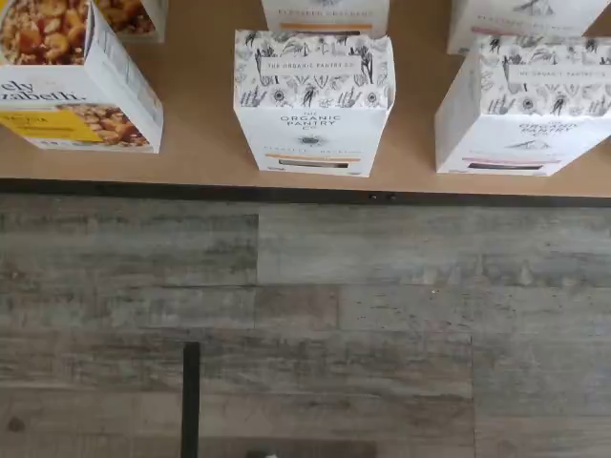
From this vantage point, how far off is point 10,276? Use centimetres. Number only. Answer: 68.1
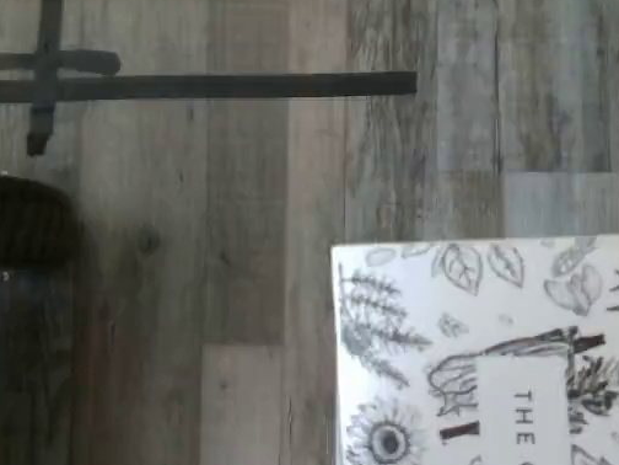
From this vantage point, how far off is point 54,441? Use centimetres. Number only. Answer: 58.1
